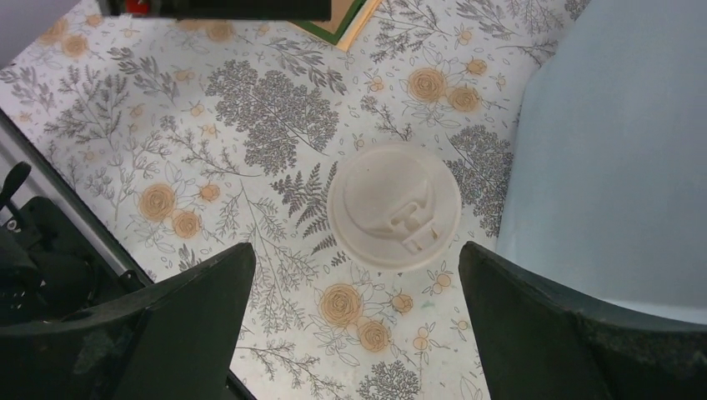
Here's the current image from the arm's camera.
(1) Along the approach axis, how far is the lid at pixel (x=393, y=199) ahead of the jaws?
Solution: 7.1 centimeters
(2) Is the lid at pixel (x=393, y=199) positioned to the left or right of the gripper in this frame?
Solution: Right
